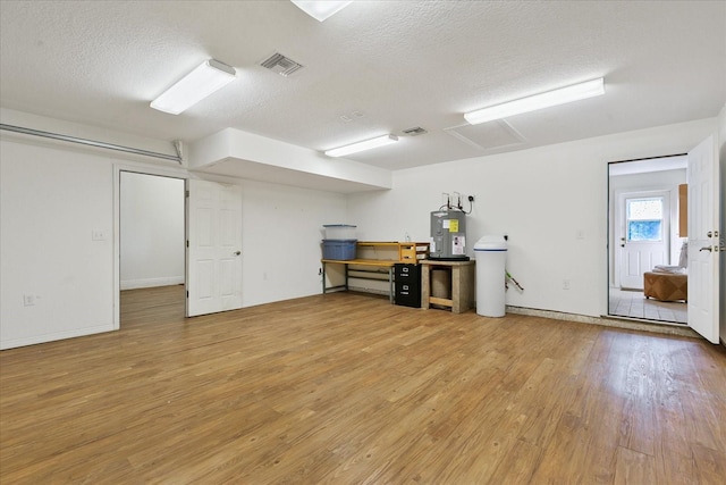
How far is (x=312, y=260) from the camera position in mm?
6629

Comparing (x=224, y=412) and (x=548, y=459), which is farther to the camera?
(x=224, y=412)

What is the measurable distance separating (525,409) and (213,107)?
3.82 m

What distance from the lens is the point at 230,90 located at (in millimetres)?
2963

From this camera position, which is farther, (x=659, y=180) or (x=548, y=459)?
(x=659, y=180)

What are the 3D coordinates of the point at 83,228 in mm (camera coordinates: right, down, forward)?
(-3420, -166, 3939)

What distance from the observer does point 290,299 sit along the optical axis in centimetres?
614

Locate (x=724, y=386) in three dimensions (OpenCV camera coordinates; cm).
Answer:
(274, 109, 244)

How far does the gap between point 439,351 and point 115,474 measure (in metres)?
2.59

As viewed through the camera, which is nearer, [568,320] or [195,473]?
[195,473]

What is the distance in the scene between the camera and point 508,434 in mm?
1877

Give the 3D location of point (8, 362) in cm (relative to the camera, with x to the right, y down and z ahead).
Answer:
(-338, 115, 307)

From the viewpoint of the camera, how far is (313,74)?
105 inches

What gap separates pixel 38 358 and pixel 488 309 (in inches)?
207

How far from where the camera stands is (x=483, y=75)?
2.71m

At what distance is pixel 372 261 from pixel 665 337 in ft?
13.7

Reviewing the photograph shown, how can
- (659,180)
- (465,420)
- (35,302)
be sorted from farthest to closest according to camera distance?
(659,180), (35,302), (465,420)

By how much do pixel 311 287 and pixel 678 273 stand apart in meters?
6.60

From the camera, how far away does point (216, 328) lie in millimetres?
4172

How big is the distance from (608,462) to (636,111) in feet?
11.7

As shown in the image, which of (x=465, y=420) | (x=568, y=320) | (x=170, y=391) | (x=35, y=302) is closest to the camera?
(x=465, y=420)

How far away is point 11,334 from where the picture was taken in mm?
3471

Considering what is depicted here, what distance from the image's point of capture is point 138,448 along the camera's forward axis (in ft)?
5.86
